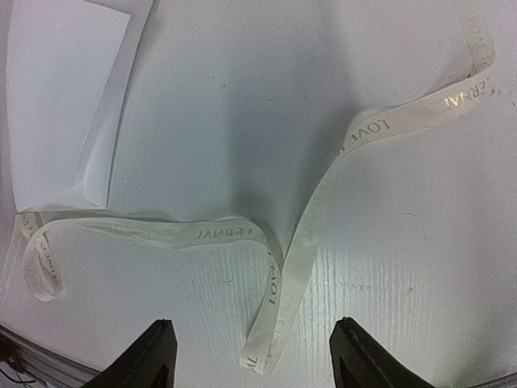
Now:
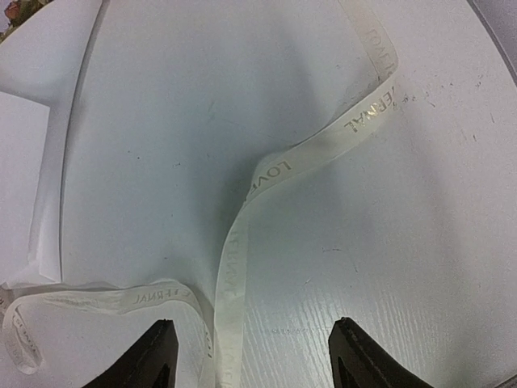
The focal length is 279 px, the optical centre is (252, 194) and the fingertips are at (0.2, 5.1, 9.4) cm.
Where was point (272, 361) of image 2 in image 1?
[329, 313]
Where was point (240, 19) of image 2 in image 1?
out of view
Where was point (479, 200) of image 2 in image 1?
out of view
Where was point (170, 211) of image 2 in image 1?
[254, 146]
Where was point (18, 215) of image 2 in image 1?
[69, 131]
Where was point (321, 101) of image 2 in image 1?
[421, 71]
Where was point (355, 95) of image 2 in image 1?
[452, 75]
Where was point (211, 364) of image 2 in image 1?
[270, 310]
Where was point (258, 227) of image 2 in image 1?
[348, 178]
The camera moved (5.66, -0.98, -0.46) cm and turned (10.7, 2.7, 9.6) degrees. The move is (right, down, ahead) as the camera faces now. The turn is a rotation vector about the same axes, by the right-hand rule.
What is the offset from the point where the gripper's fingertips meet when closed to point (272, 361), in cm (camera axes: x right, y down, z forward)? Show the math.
In image 1: (329, 313)
Lens distortion: too large to triangulate
Depth ≈ 19.7 cm
Right of the camera ≈ 1.6 cm
Down from the camera ≈ 13.5 cm
Offset = (right, down, depth) − fingertips = (1.6, 13.5, 19.7) − (0.2, 5.1, 9.4) = (1.4, 8.4, 10.3) cm
Would closing now pinch that exact spot? no
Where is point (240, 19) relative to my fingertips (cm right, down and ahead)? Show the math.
In image 1: out of view, so can't triangulate
Depth ≈ 22.4 cm
Right of the camera ≈ -1.1 cm
Down from the camera ≈ -16.2 cm
Offset = (right, down, depth) − fingertips = (-1.1, -16.2, 22.4) − (0.2, 5.1, 9.4) = (-1.3, -21.3, 13.0) cm
Would closing now pinch that exact spot? no
